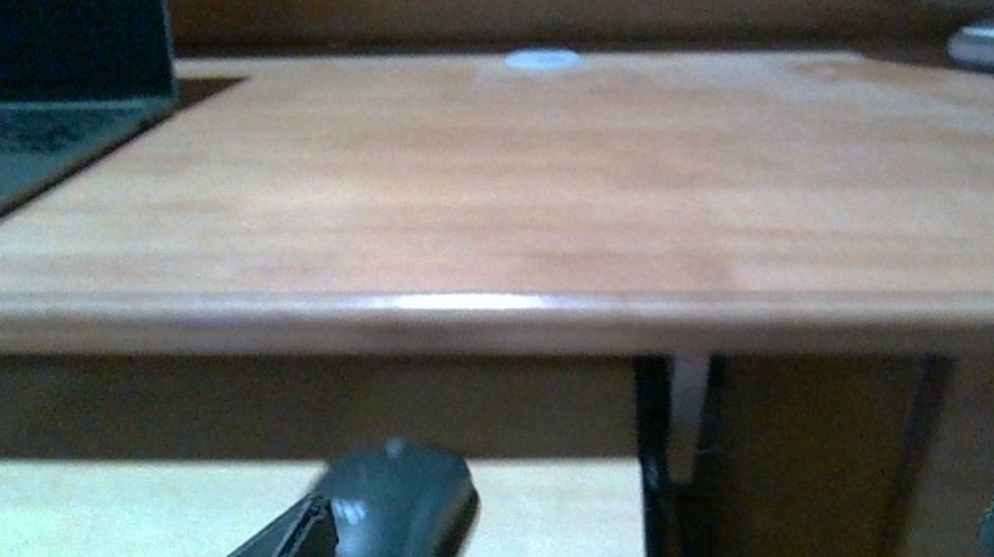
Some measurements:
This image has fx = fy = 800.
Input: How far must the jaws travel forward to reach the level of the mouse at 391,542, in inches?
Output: roughly 4.7 inches
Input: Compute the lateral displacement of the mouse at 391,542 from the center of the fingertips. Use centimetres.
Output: left 7.3 centimetres
